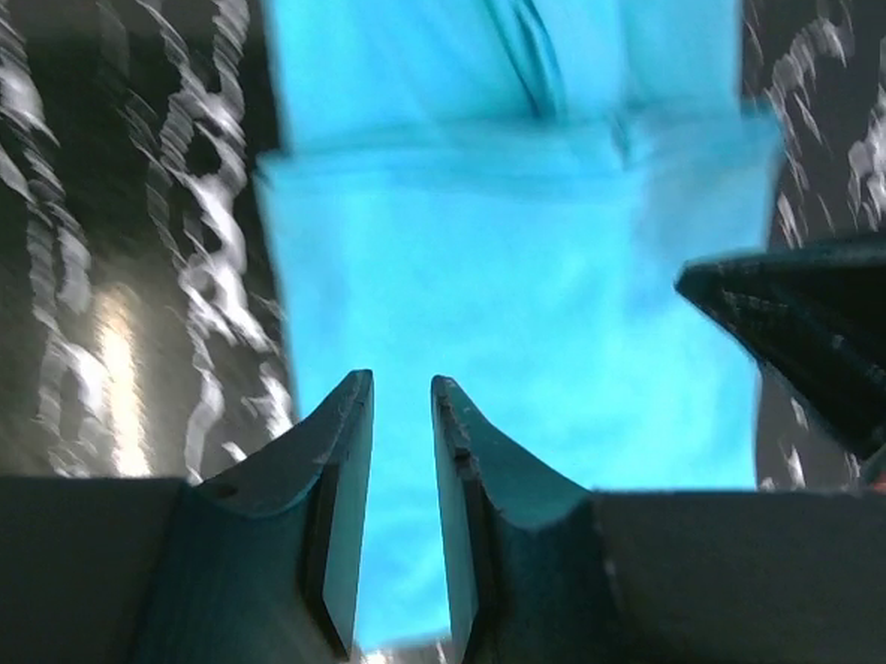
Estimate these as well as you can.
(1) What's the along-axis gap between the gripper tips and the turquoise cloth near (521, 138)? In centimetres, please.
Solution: 11.9
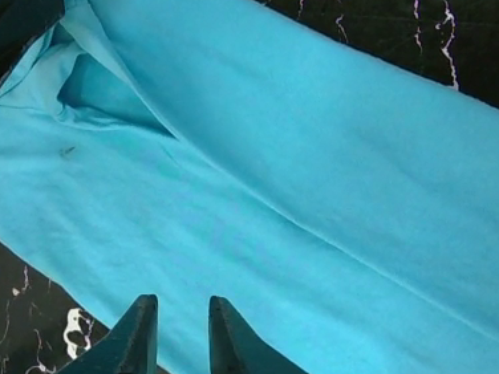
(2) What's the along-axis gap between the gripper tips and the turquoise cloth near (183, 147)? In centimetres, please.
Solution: 14.4
